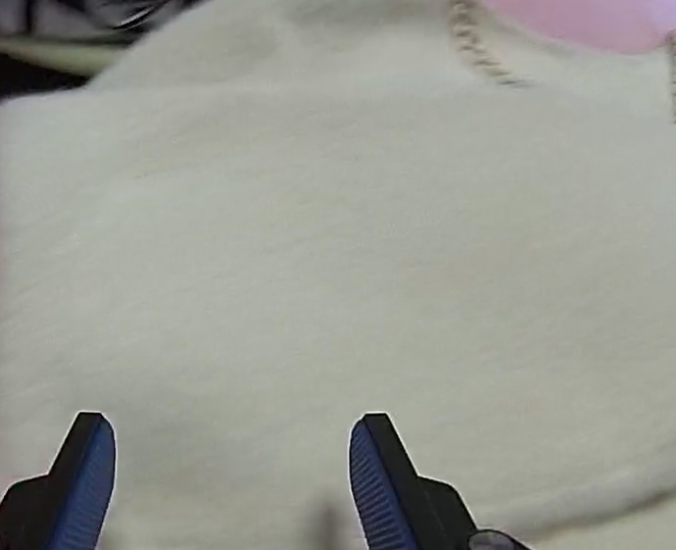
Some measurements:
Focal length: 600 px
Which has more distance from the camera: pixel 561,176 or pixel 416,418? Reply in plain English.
Pixel 561,176 sits farther back.
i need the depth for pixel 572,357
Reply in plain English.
Roughly 19.1 cm from the viewpoint.
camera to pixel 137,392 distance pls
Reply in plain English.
That's 15.2 cm.
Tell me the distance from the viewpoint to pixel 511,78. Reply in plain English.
Its depth is about 28.9 cm.
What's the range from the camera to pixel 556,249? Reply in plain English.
The camera is 21.8 cm from pixel 556,249.
